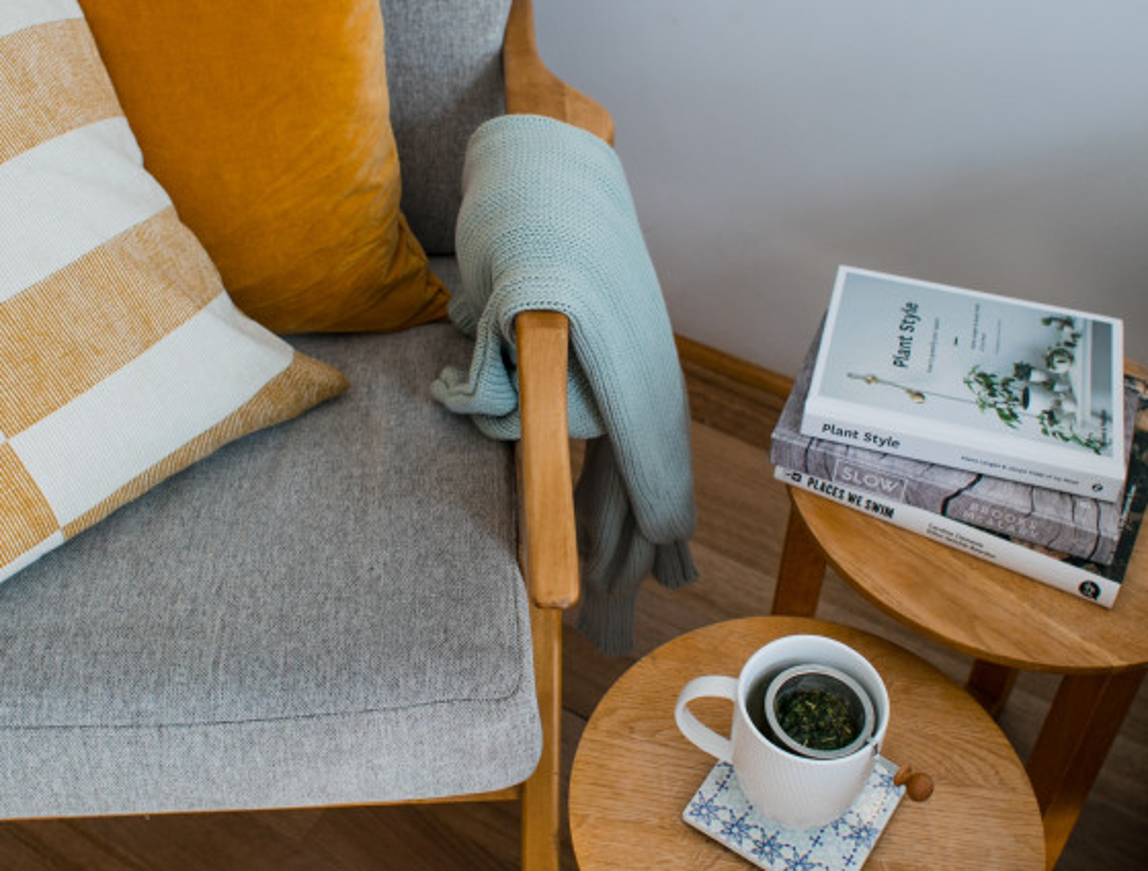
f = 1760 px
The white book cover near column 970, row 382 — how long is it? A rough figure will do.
Best guess, 9 inches.
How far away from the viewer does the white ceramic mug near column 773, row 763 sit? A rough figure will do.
The white ceramic mug near column 773, row 763 sits about 43 inches away.
